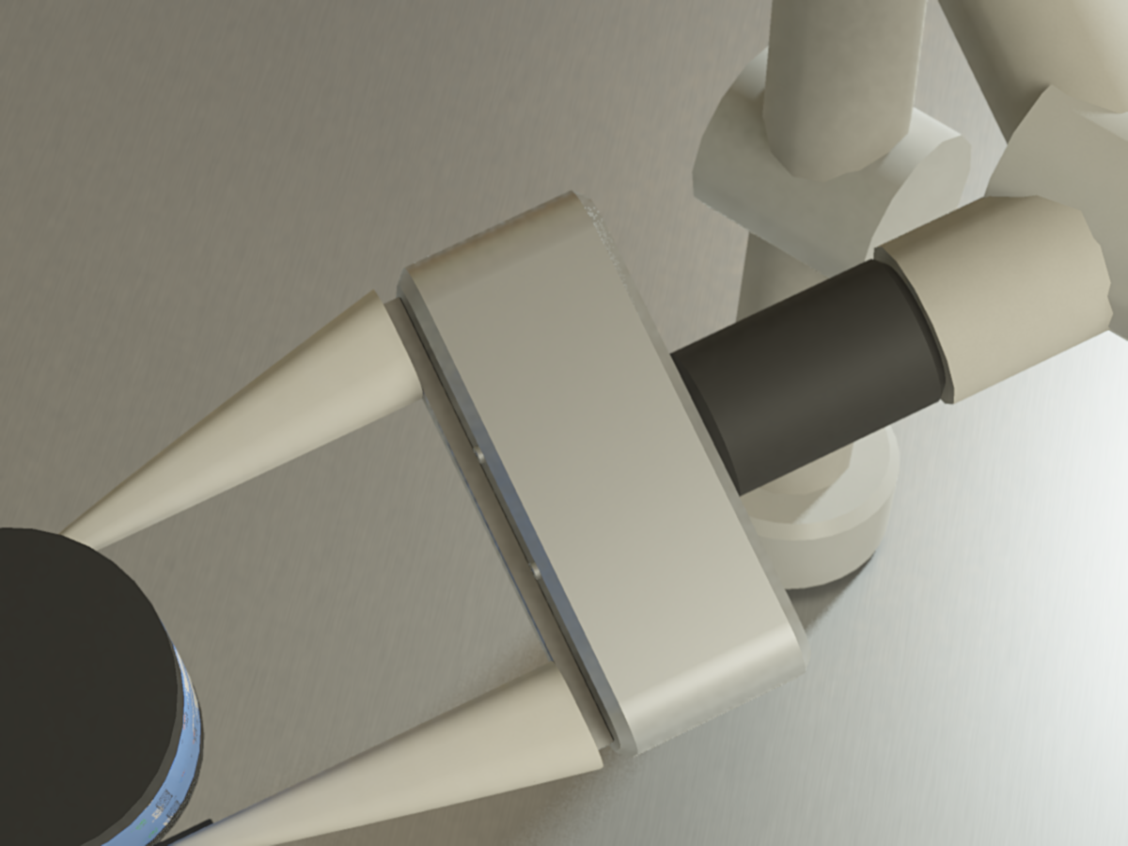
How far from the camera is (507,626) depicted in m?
1.36

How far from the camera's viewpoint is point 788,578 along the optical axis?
137.0cm

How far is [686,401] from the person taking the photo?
3.383 ft

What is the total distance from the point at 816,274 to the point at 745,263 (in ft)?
0.12

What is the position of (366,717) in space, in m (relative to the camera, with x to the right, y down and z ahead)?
(-0.067, 0.100, 1.330)

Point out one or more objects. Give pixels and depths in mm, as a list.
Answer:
- bottle (88, 702): 884 mm

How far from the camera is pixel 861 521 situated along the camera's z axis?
4.466 ft

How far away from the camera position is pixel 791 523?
1.35 m

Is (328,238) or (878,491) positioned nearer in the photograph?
(878,491)

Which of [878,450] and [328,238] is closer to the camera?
[878,450]

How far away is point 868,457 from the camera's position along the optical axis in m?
1.38

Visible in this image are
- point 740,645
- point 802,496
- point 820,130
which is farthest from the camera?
point 802,496

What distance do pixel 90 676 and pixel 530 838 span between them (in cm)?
43.6

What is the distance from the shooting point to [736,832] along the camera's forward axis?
1.31 meters

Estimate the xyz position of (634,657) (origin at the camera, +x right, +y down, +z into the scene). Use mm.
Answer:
(19, 61, 1020)

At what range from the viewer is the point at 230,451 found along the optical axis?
3.392ft

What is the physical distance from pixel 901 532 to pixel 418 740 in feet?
1.34

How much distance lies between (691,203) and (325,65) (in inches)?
6.21
